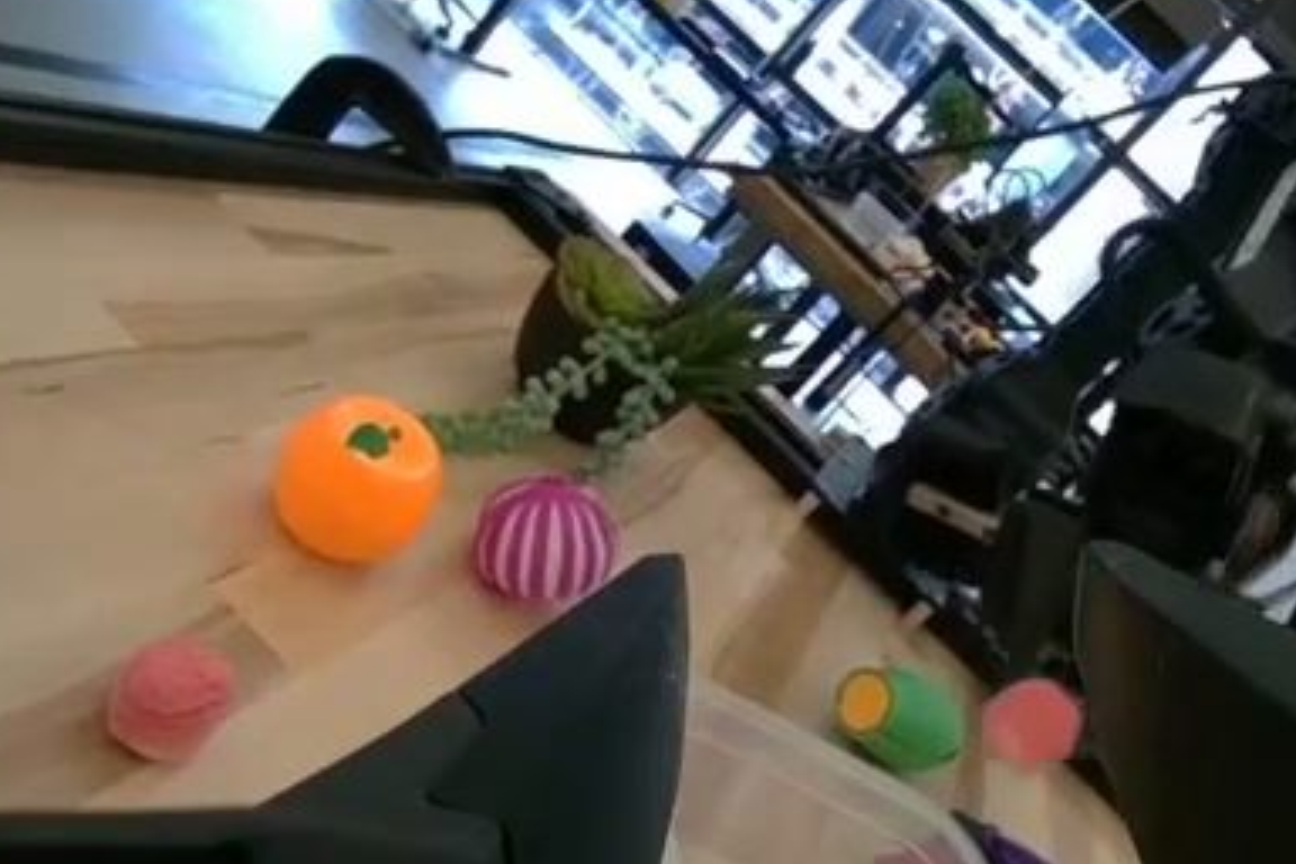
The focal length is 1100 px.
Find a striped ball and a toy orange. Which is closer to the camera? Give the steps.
Striped ball: pixel (545, 541), depth ~ 40.9 cm
Toy orange: pixel (356, 484), depth ~ 34.7 cm
Depths: 34.7 < 40.9
Answer: toy orange
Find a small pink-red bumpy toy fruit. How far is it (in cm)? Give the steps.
Position in the image: (170, 700)
Edges: (123, 676), (217, 722)
Span in the image = sqrt((217 - 123)**2 + (722 - 676)**2) = 105 px
Real span ~ 2.4 cm
Depth = focal length * real span / span in the image = 1100 * 2.4 / 105 = 25.1 cm
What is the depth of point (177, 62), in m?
2.94
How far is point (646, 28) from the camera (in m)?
4.07
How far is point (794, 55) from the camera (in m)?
4.17
